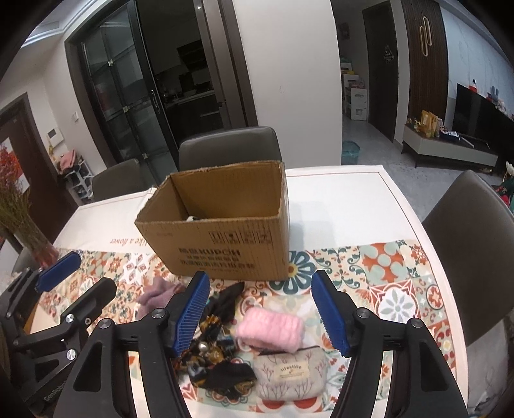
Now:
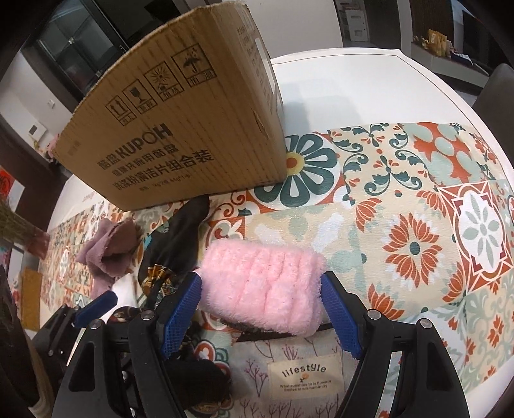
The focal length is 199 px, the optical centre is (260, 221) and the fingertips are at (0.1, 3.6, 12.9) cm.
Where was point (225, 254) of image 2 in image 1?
[259, 314]
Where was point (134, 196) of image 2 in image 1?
[190, 269]
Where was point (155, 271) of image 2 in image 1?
[211, 318]
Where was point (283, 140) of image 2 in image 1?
[288, 257]
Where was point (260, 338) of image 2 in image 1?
[270, 354]
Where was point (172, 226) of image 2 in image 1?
[223, 296]
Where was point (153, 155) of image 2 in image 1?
[223, 258]
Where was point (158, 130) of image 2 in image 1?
[234, 251]
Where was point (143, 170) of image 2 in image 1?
[210, 262]
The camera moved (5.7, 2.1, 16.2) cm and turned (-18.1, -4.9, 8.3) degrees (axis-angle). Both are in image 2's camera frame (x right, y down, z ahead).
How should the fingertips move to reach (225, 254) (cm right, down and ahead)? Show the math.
In image 1: (259, 314)
Lens distortion: small
Corrected for the turn = (259, 314) rotated by (18.1, 4.9, -8.3) degrees = (284, 244)
Parallax in x = 284 - 225 = 59 px
Pixels from centre = 284 - 260 = 24 px
Depth = (focal length · move right - pixels from centre · move ahead) / parallax = (199 · 5.7 - 24 · 16.2) / 59 = (1134.3 - 388.8) / 59 = 745.5 / 59 = 12.6 cm
Right of the camera = (x - centre x) · depth / focal length = (225 - 260) · 12.6 / 199 = -2.2 cm
Down from the camera = (y - centre y) · depth / focal length = (254 - 221) · 12.6 / 199 = 2.1 cm
Offset = (right, down, depth) - fingertips = (-2.2, 2.1, 12.6) - (0.1, 3.6, 12.9) = (-2.3, -1.5, -0.3) cm
Between the fingers? maybe
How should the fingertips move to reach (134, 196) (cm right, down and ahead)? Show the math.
In image 1: (190, 269)
Lens distortion: too large to triangulate
Estimated depth ≈ 19.6 cm
Right of the camera ≈ -14.7 cm
Down from the camera ≈ -2.9 cm
Offset = (right, down, depth) - fingertips = (-14.7, -2.9, 19.6) - (0.1, 3.6, 12.9) = (-14.8, -6.5, 6.7) cm
Between the fingers? no
